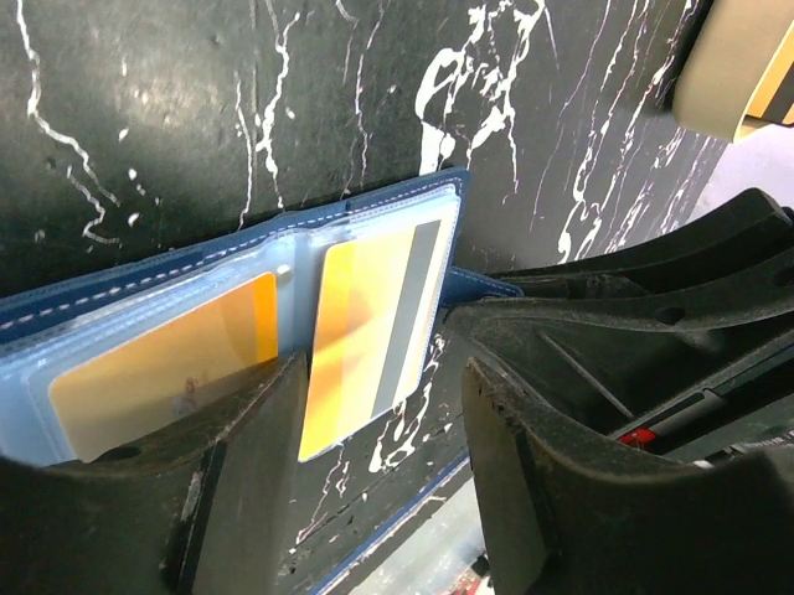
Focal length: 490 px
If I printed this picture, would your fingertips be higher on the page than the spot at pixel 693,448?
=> Yes.
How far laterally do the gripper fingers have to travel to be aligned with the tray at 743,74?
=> Something like 194 mm right.
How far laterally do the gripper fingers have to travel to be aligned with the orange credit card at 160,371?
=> Something like 47 mm left.
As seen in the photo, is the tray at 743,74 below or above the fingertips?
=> The tray at 743,74 appears above the fingertips in the photo.
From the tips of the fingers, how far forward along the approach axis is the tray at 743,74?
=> 183 mm more.
